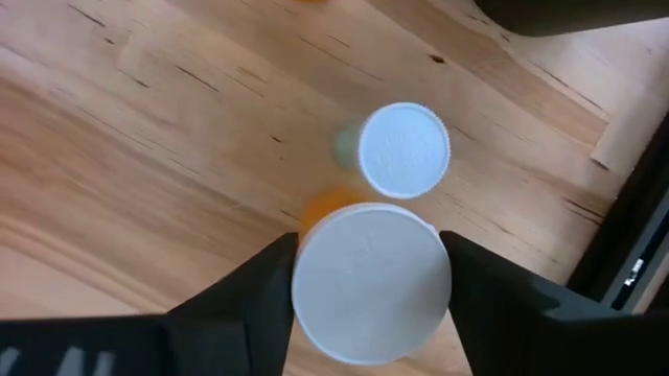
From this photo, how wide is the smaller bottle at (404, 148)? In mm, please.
27 mm

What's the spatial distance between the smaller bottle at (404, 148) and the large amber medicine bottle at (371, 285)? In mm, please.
38 mm

